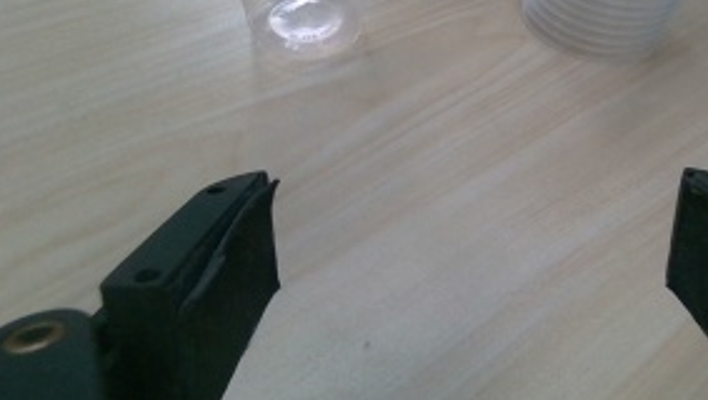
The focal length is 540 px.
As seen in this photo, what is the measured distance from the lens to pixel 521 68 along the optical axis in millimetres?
229

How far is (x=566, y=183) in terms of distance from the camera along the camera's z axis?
195 millimetres

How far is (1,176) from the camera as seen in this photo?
0.20m

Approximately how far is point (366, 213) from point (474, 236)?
1.49 inches

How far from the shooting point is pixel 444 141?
8.15 inches

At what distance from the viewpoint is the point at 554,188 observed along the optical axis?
7.66 inches

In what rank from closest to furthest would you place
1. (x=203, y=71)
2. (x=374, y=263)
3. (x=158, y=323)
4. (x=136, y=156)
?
1. (x=158, y=323)
2. (x=374, y=263)
3. (x=136, y=156)
4. (x=203, y=71)

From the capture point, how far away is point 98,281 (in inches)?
7.01

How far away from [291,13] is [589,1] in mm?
122

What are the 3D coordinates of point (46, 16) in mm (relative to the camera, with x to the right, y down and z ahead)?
(-130, -79, 244)

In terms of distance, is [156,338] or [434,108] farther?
[434,108]

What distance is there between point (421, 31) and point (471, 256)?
0.11 meters

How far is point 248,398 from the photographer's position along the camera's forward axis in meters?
0.16

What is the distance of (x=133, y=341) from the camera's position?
69 millimetres

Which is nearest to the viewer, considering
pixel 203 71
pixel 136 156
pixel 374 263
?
pixel 374 263

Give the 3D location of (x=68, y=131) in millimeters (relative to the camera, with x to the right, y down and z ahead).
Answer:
(-103, -26, 210)

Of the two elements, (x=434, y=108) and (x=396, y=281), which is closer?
(x=396, y=281)

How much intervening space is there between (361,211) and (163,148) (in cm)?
7.6

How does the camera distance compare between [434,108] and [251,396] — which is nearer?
[251,396]

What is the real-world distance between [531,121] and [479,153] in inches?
1.15

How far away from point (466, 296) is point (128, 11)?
19.1 centimetres

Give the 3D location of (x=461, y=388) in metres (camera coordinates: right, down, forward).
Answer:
(0.032, 0.054, 0.157)

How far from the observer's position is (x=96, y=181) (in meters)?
0.20
